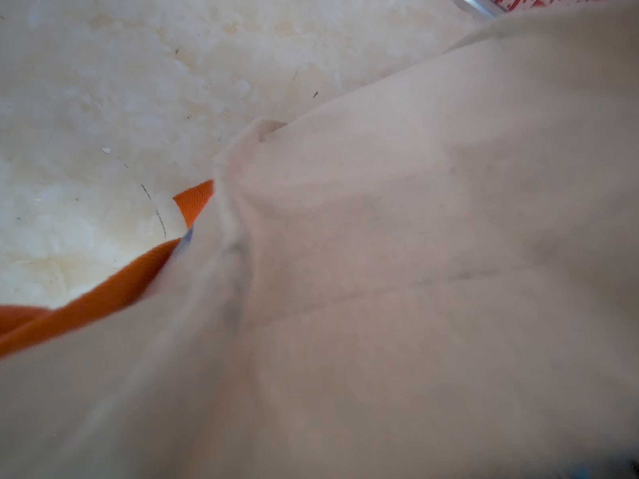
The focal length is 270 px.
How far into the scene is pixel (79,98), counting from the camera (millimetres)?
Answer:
234 mm
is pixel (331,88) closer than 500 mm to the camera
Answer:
yes
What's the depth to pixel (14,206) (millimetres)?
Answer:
222 mm
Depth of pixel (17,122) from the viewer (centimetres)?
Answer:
22.8 cm
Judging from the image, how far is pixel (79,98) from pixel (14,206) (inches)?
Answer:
3.9 in
